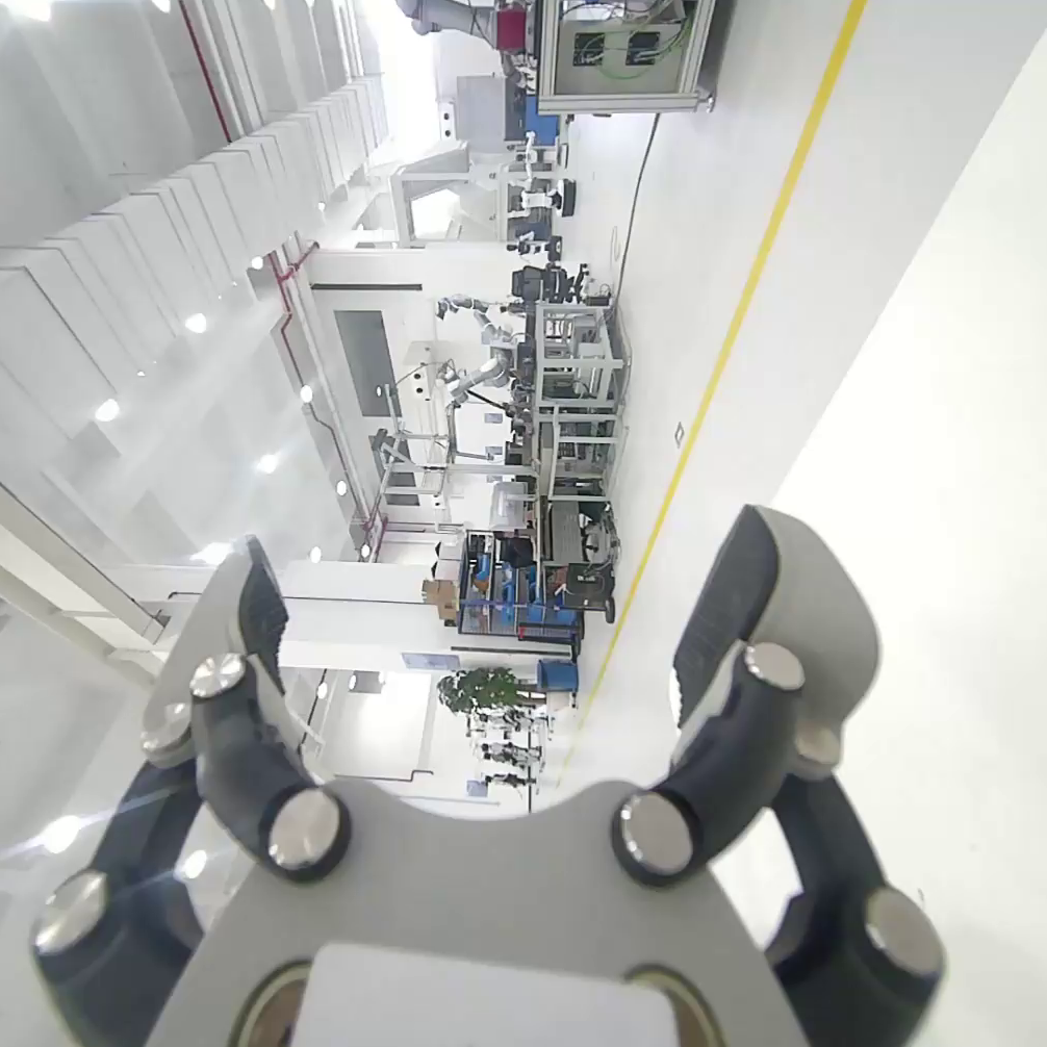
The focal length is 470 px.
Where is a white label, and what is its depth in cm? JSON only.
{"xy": [385, 1017], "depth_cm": 4.4}
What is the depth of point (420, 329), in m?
6.660
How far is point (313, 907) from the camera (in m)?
0.054
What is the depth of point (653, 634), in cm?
314.2
